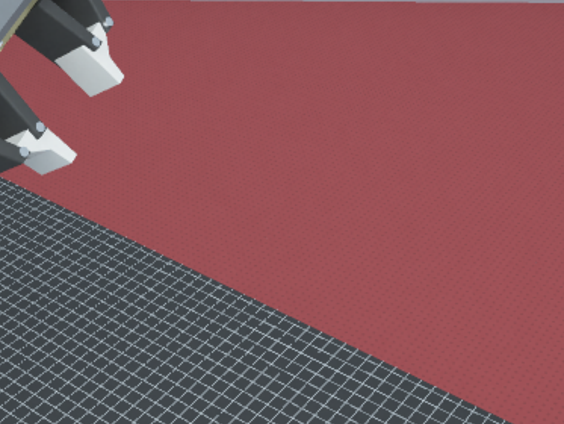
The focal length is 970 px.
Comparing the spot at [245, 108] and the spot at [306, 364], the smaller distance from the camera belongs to the spot at [306, 364].
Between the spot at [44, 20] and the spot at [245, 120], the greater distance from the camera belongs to the spot at [245, 120].
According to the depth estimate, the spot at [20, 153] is 0.42 m from the camera.
